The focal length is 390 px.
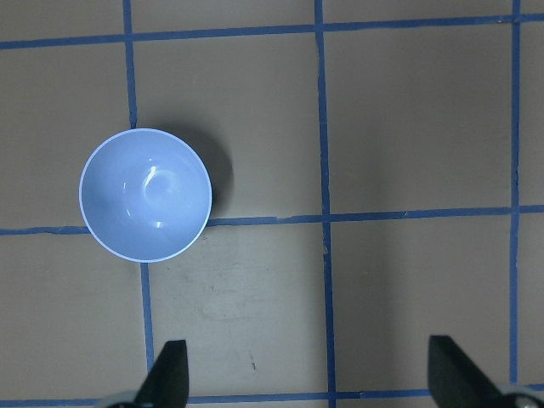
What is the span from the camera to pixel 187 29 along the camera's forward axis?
499 millimetres

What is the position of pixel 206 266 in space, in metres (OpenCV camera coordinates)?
(-0.089, 0.081, 0.522)

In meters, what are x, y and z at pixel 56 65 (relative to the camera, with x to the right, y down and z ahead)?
(-0.279, -0.179, 0.505)

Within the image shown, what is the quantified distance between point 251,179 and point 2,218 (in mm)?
334

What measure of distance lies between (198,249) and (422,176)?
30.6cm

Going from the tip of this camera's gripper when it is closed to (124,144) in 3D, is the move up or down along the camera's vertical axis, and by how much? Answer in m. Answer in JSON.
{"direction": "up", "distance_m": 0.127}

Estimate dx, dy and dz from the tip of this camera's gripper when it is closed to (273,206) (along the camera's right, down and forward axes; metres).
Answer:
(-0.014, -0.057, 0.354)

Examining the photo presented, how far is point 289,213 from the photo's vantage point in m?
0.514

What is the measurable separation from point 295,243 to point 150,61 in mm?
299

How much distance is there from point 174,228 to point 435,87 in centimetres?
37.5

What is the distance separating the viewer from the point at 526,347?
0.522 metres

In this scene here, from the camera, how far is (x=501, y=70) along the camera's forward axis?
19.52 inches

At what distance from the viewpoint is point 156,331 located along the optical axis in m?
0.529

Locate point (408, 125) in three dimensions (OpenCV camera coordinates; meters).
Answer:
(0.171, -0.102, 0.503)

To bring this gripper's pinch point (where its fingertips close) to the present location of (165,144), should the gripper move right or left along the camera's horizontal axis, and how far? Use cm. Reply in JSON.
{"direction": "left", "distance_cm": 13.9}

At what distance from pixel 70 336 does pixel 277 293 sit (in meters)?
0.285

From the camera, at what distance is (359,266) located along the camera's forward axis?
1.698 feet

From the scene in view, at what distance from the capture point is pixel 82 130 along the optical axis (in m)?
0.510

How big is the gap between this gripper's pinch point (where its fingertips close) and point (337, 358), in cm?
40.2

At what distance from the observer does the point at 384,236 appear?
0.514m

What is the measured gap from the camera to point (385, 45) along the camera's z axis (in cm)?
49.6

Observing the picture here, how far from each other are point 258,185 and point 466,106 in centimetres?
28.2
